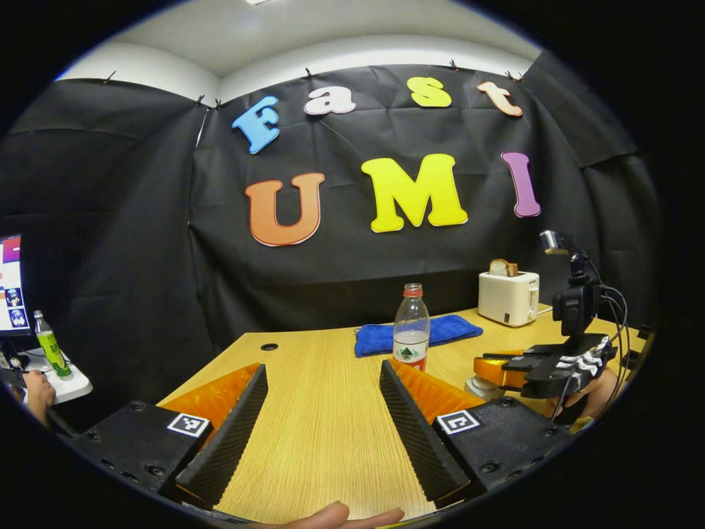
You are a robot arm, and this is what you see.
0.4 m: is the spot at (293,309) farther than that from the camera? Write 1 for yes and 0 for no.
1

0.8 m: is the spot at (232,359) farther than that from the camera? Write 1 for yes and 0 for no.
0

0.33 m: is the spot at (214,227) farther than that from the camera? Write 1 for yes and 0 for no.
1

